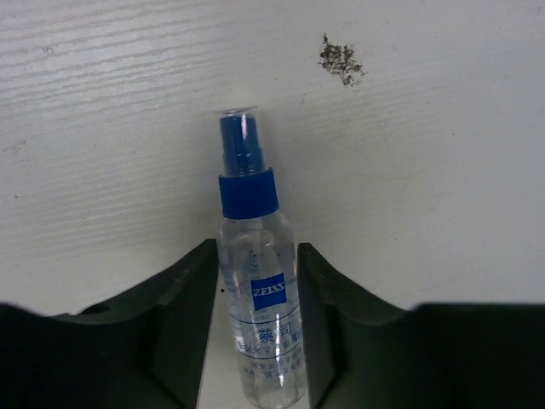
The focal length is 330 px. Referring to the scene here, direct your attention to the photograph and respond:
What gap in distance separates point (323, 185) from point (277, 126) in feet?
0.113

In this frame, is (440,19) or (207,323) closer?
(207,323)

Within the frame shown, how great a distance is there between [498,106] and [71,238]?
205 mm

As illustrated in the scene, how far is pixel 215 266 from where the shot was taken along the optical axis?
0.440ft

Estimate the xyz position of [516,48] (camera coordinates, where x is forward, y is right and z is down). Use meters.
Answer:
(0.152, 0.114, -0.075)

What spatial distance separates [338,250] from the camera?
0.165 metres

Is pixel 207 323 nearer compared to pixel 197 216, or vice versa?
pixel 207 323

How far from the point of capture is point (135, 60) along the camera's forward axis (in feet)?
0.416

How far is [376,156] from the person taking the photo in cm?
15.5

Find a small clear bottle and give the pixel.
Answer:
(249, 183)

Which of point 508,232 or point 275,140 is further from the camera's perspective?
point 508,232

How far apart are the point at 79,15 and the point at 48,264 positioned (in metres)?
0.100

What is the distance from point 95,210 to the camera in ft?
0.456

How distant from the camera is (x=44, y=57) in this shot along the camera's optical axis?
0.121 meters

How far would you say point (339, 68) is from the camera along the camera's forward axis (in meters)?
0.141

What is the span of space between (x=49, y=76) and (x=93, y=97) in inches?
0.64

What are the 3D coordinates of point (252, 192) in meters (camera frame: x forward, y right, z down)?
(0.124, -0.006, -0.007)

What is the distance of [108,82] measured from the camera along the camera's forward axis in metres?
0.127
